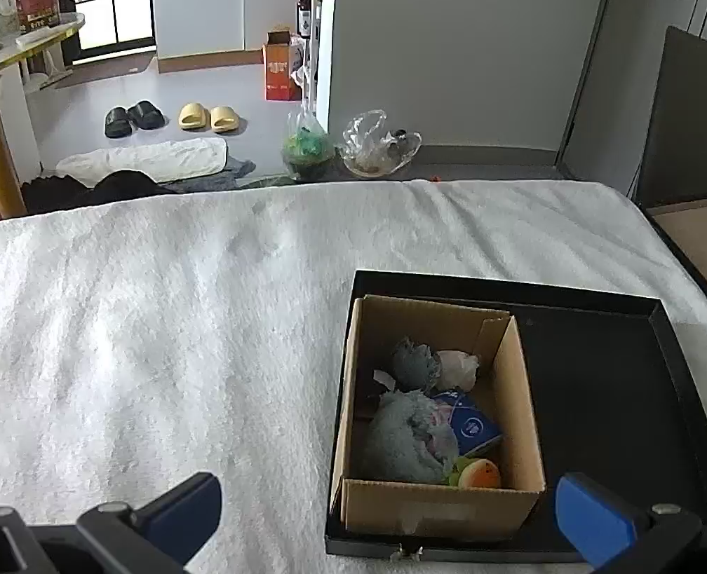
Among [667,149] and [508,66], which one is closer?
[667,149]

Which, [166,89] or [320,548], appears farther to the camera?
[166,89]

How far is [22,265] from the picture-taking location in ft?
2.110

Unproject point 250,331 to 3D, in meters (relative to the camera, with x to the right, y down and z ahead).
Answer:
(-0.113, 0.048, 0.565)

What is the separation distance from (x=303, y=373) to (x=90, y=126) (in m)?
2.012

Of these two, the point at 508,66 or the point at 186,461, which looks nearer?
the point at 186,461

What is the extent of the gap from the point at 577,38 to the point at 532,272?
1.307m

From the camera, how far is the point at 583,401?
0.497 metres

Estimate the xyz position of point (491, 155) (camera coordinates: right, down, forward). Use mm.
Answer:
(481, -479, 1778)

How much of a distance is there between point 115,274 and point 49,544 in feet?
2.050

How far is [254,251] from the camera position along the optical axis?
676mm

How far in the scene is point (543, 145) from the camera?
180.8 cm

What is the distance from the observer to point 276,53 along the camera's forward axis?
6.556 ft

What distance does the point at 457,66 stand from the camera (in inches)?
61.34

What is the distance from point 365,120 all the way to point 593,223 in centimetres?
95.3

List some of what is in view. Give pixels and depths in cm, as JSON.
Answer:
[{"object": "small orange-and-green soft toy", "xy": [477, 473], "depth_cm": 37.2}, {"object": "shallow black rectangular tray", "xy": [621, 405], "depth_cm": 49.5}, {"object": "white towel-covered bed", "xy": [81, 342], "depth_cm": 54.6}, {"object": "grey plush toy", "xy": [407, 436], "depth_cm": 38.0}, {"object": "brown cardboard box", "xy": [439, 419], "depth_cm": 39.4}]

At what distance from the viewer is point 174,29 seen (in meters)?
2.338

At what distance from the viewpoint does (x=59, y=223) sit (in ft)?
2.337
